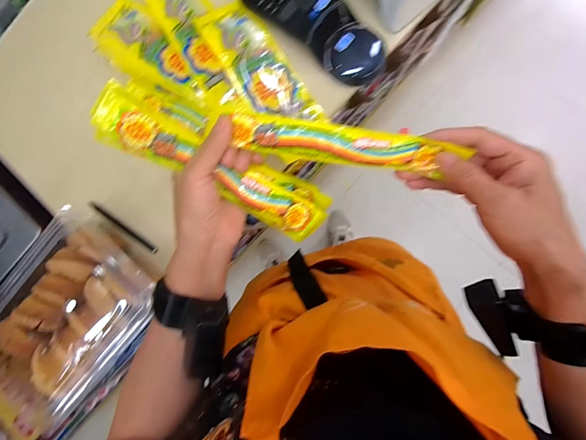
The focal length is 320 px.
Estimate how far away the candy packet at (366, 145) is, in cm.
28.3
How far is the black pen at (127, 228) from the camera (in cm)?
48.7
